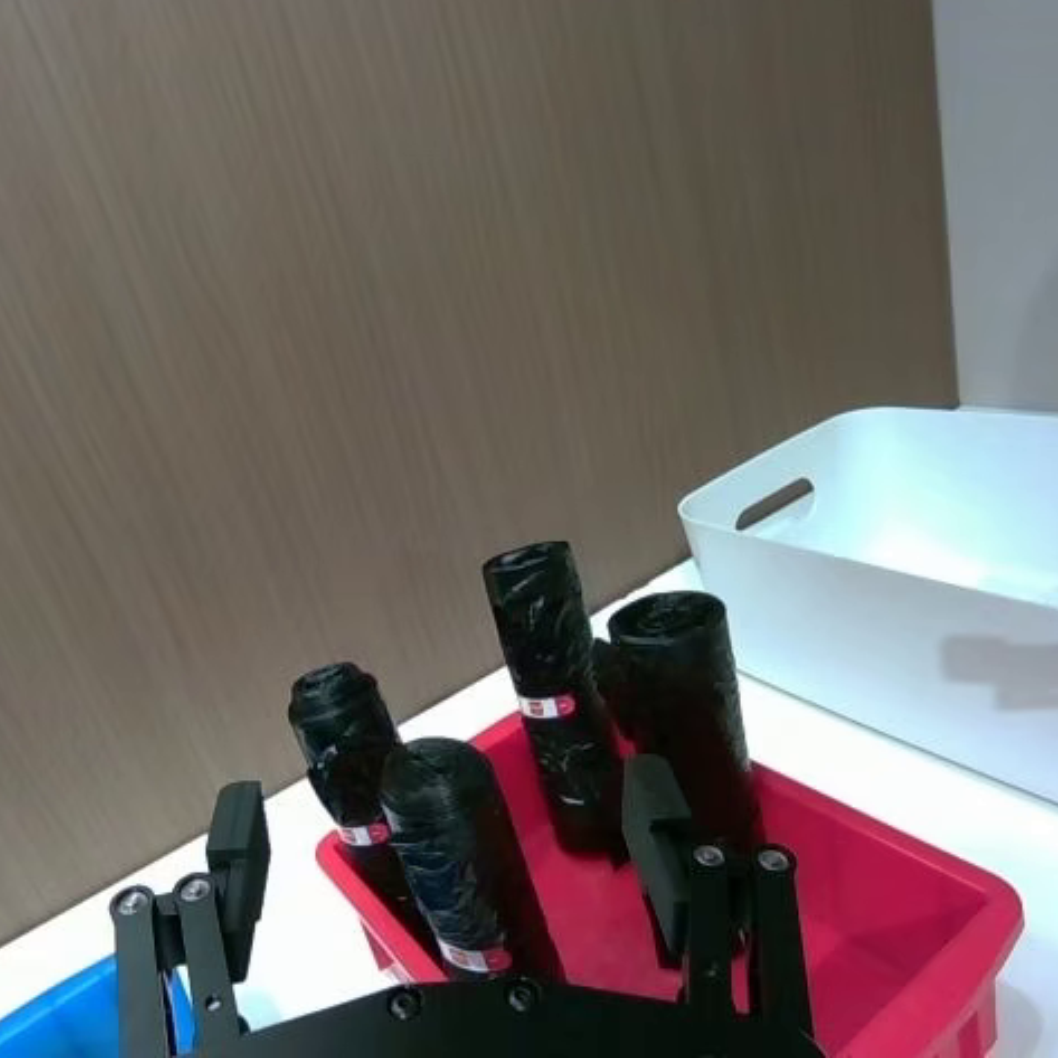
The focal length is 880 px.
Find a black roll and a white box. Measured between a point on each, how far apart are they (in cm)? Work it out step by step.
Black roll: pixel (452, 833), depth ≈ 28.9 cm
White box: pixel (904, 598), depth ≈ 42.4 cm
Offset across the image ≈ 23.5 cm
Depth offset = 42.4 - 28.9 = 13.5 cm
Distance = sqrt(offset across the image^2 + depth offset^2) = sqrt(23.5^2 + 13.5^2) = 27.1 cm
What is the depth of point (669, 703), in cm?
34.5
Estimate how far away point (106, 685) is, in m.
0.540
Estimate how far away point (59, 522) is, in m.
0.511
